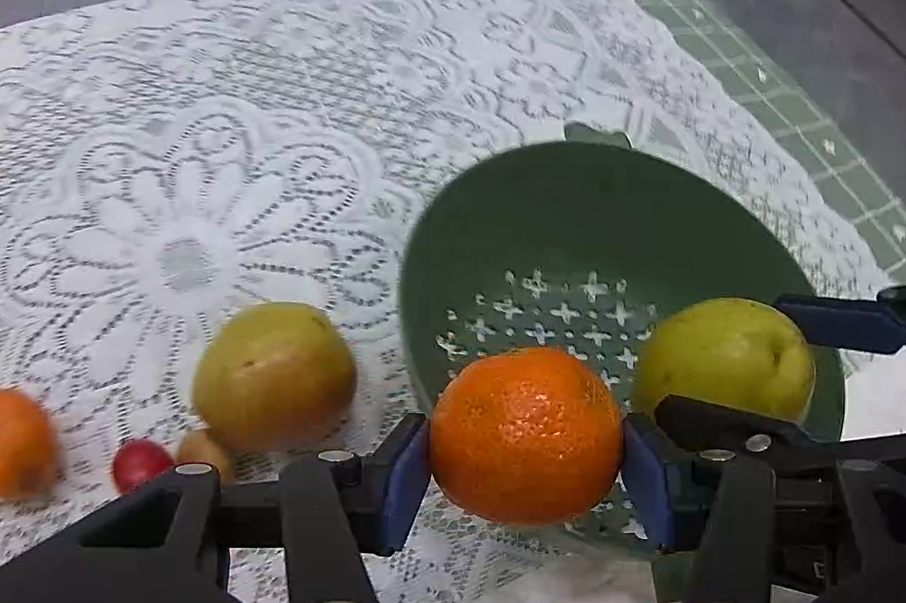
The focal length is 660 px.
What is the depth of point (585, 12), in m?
0.553
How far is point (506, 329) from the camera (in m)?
0.334
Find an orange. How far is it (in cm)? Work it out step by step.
Pixel: (527, 425)
Opposite edges: (430, 436), (620, 436)
Apparent size = 620 - 430 = 190 px
Real size: about 4.1 cm
Depth = focal length * real size / apparent size = 660 * 4.1 / 190 = 14.2 cm
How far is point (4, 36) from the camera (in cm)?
35.8
